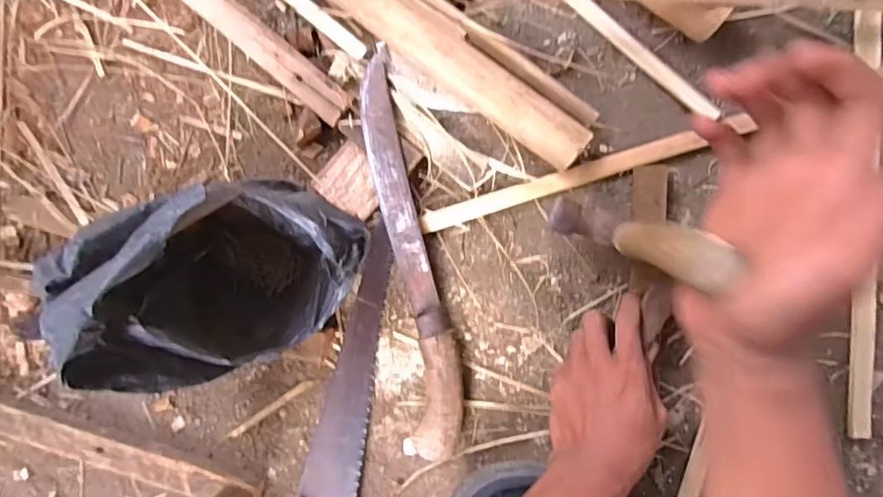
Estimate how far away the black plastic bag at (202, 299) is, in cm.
44.7
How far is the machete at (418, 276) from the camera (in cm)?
51.1
